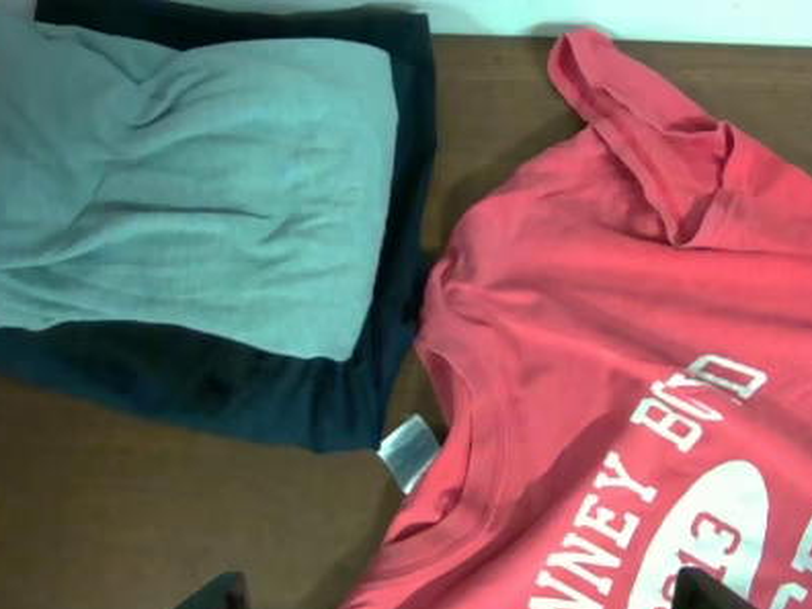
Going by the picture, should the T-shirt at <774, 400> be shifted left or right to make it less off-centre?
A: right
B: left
B
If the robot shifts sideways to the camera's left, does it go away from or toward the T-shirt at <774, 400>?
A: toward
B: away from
B
